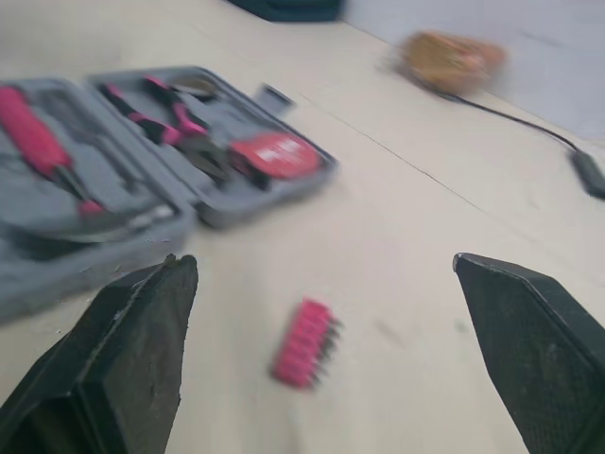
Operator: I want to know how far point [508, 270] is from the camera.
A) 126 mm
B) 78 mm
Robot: B
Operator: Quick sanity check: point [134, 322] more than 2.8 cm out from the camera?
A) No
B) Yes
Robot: B
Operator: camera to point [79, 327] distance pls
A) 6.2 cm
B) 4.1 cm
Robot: A
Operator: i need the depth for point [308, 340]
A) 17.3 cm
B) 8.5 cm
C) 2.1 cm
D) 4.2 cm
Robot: A
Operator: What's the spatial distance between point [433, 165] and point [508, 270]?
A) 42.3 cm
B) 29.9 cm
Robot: B
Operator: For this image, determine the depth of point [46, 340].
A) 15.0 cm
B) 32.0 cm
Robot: A
